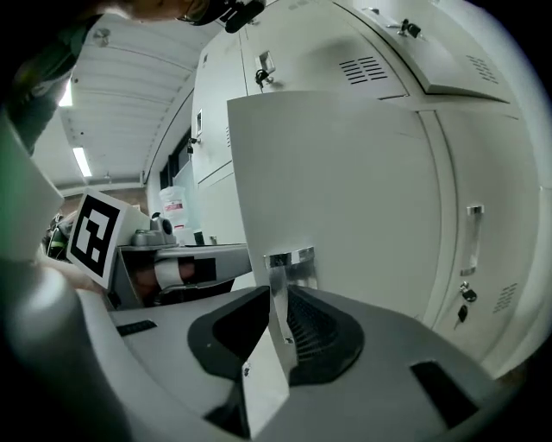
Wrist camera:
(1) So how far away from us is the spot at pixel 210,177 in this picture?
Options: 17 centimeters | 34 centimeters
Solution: 34 centimeters
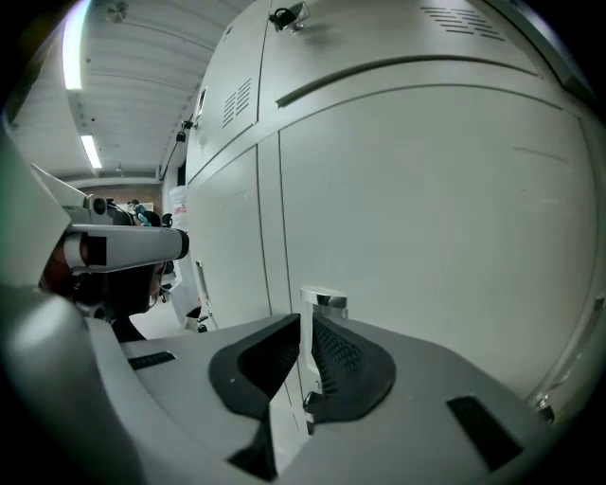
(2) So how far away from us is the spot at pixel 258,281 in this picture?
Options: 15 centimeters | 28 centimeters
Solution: 15 centimeters
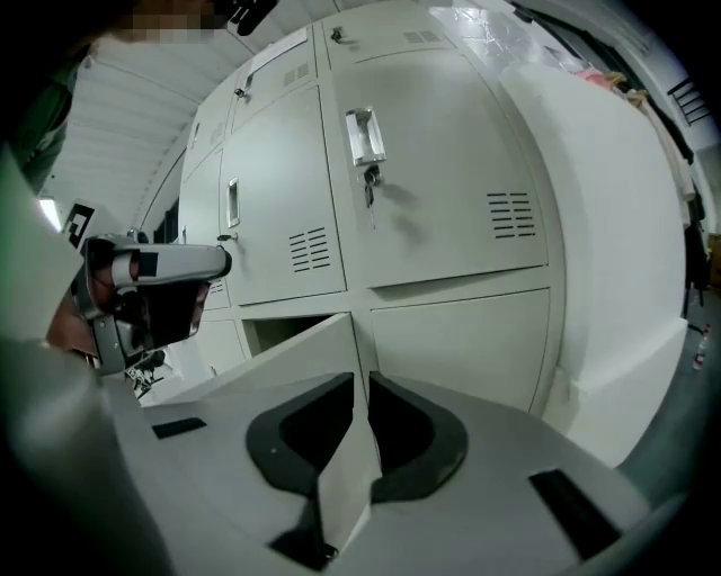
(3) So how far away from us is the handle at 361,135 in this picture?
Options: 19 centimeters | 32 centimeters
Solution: 19 centimeters
